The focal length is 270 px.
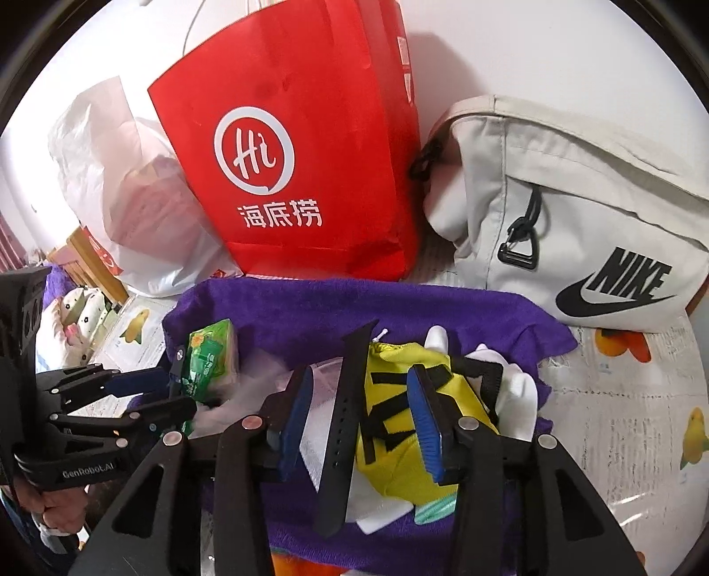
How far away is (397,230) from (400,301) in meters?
0.059

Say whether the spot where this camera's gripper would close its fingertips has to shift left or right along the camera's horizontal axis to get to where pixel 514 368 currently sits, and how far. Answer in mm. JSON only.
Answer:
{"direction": "right", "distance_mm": 88}

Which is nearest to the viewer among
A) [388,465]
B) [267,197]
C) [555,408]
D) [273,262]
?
[388,465]

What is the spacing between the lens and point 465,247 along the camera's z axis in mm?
237

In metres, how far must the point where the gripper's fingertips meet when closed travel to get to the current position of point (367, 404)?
0.020

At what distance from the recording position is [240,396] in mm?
210

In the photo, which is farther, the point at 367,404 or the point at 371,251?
the point at 371,251

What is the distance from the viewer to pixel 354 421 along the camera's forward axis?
126mm

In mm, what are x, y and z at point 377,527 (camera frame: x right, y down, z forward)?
(8, 111, 100)

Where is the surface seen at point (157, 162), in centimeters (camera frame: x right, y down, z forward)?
(-27.1, -18.6, 25.5)

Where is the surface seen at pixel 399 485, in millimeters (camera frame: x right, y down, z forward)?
(17, 82, 101)

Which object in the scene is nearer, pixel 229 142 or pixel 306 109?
pixel 306 109

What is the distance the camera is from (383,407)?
13.6cm

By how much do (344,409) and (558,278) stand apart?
0.592 ft

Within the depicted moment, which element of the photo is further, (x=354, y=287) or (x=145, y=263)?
(x=145, y=263)

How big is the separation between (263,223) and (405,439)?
22.9 centimetres

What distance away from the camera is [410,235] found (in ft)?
0.803

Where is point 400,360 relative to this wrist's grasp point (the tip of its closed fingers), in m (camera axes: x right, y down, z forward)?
(0.024, 0.000, 0.037)

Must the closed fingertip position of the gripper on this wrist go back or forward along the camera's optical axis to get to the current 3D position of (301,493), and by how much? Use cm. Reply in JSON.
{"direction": "forward", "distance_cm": 2.9}

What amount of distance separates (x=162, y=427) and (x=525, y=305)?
271mm

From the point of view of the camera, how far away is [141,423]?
107 millimetres

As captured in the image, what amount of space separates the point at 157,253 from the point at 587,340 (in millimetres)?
481

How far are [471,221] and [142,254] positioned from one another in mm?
361

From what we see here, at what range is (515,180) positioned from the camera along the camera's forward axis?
0.527 ft

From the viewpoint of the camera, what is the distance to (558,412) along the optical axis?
6.31 inches

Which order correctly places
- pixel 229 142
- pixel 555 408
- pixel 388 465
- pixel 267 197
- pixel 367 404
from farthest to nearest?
pixel 267 197 > pixel 229 142 > pixel 555 408 > pixel 367 404 > pixel 388 465

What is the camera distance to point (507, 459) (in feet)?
0.198
